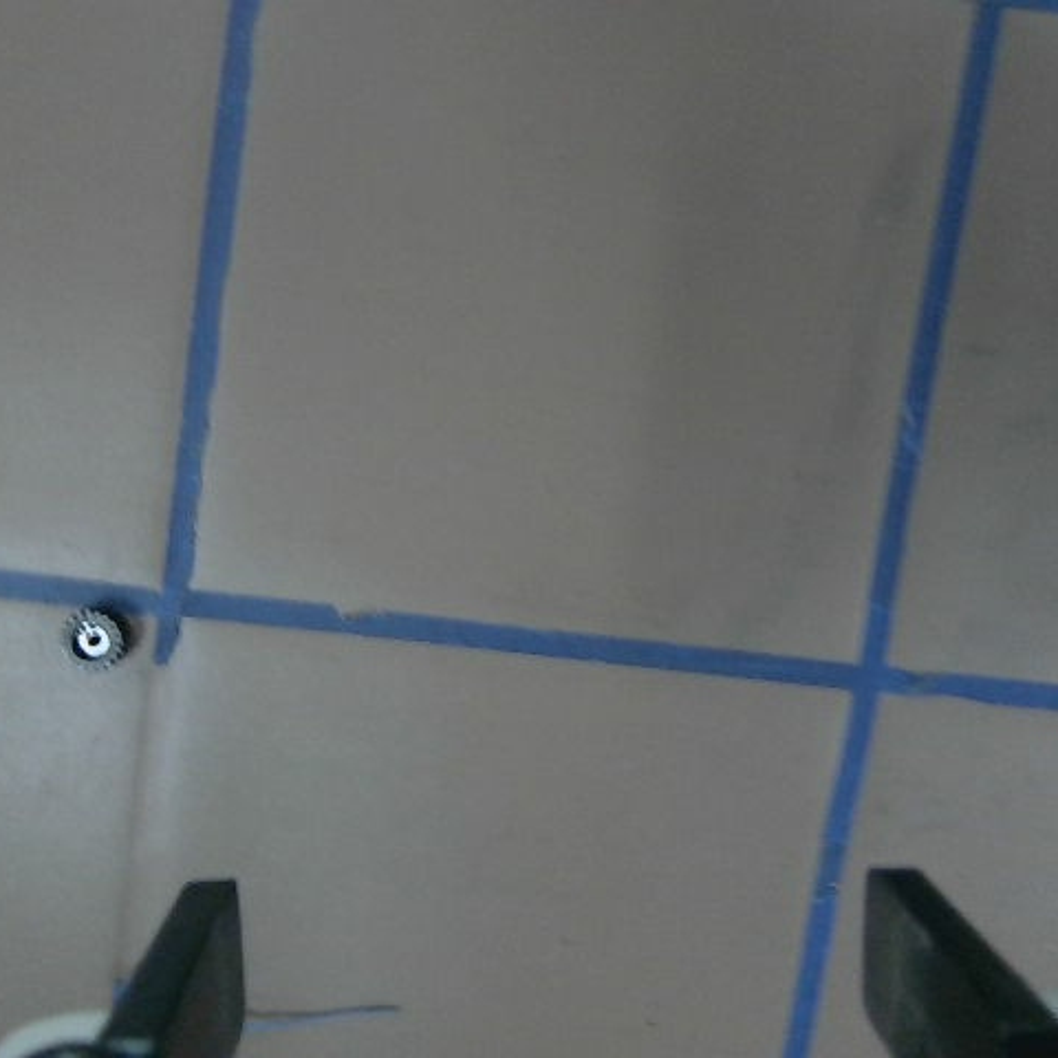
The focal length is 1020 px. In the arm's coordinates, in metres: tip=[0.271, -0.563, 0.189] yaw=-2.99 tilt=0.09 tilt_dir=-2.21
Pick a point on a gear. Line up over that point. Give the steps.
Gear: at (95, 633)
Going straight down, the gripper lands at: (473, 673)
Offset right in the picture ≈ -0.128 m
Offset up in the picture ≈ 0.018 m
Picture right, in the arm's axes = (cos(yaw), sin(yaw)) = (cos(-2.99), sin(-2.99)) = (-0.989, -0.151)
Picture up, in the arm's axes = (-sin(yaw), cos(yaw)) = (0.151, -0.989)
Move = offset right × picture right + offset up × picture up = -0.128 × (-0.989, -0.151) + 0.018 × (0.151, -0.989) = (0.129, 0.002) m
Goal = tip + move = (0.271, -0.563) + (0.129, 0.002) = (0.400, -0.561) m
Length of the move = √(0.129² + 0.002²) = 0.129 m
Lined up before the move (within 0.02 m)? 0.129 ≥ 0.02, so no
